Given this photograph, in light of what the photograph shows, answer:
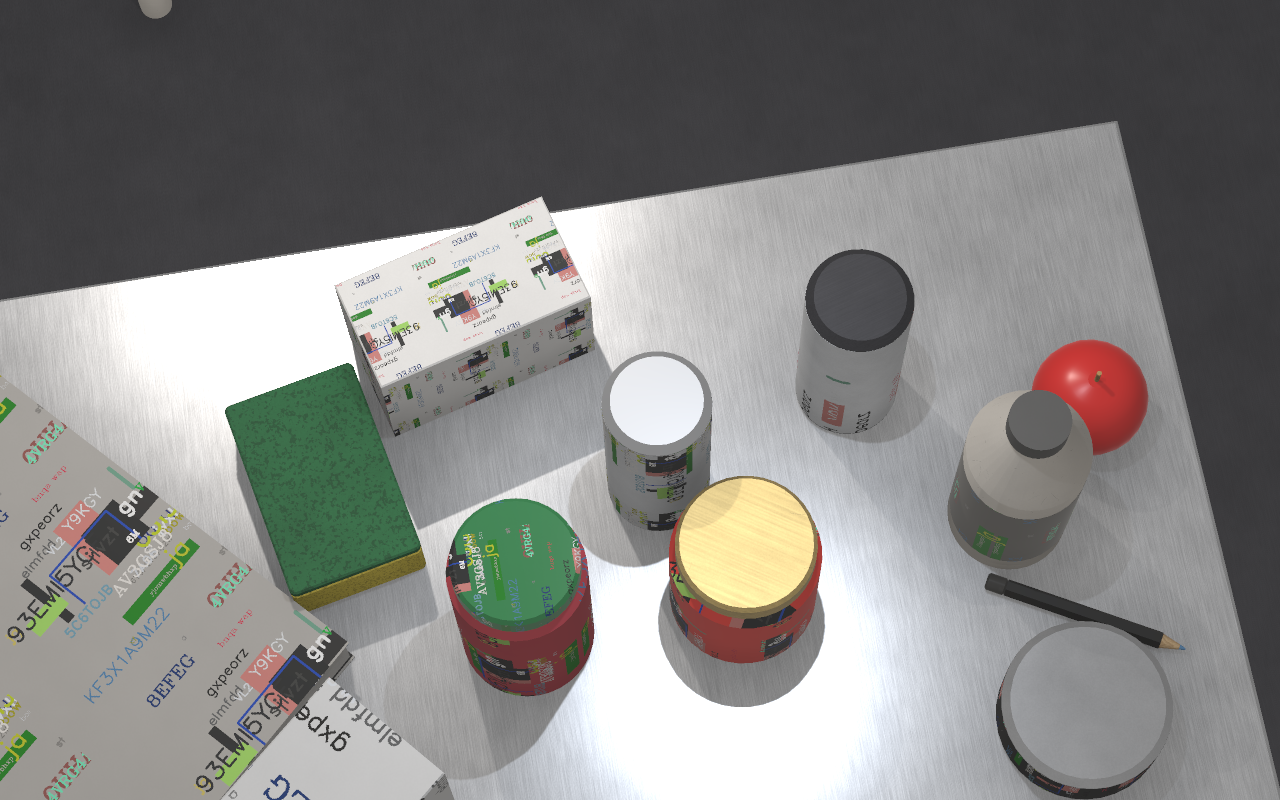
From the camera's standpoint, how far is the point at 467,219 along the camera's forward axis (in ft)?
8.252

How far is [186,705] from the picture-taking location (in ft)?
4.779

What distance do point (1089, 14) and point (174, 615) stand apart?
134.4cm

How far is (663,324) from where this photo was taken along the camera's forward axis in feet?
5.088

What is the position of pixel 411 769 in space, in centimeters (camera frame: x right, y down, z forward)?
(-9.9, 15.9, 126.0)

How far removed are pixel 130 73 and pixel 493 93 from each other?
1.049ft

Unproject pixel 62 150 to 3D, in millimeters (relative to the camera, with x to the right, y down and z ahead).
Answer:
(-502, -217, 2541)

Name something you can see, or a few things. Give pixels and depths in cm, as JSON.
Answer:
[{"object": "box", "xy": [468, 316], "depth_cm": 147.0}]

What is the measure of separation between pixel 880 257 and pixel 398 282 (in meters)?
0.246

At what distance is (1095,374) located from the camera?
1.480 meters

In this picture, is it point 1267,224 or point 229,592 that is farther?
point 1267,224

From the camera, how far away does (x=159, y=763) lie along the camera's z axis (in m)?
1.447

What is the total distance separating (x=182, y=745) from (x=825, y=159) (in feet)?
3.963

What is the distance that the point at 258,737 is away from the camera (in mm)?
1451

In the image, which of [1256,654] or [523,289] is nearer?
[523,289]

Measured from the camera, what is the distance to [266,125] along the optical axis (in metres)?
2.546

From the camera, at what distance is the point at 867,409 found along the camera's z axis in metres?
1.492
